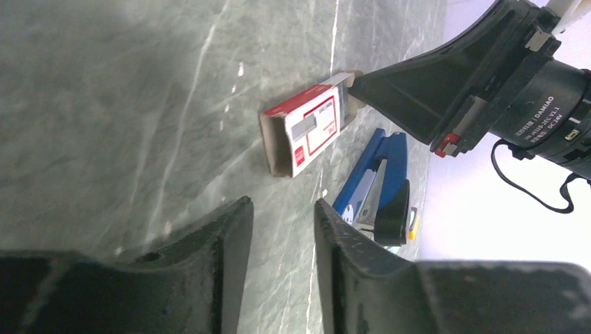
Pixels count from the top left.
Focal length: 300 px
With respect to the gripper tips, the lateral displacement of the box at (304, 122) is 0.012 meters right.
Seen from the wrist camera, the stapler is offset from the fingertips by 0.075 meters right.
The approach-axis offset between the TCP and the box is 0.051 meters.
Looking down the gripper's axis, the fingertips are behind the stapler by 0.066 meters.
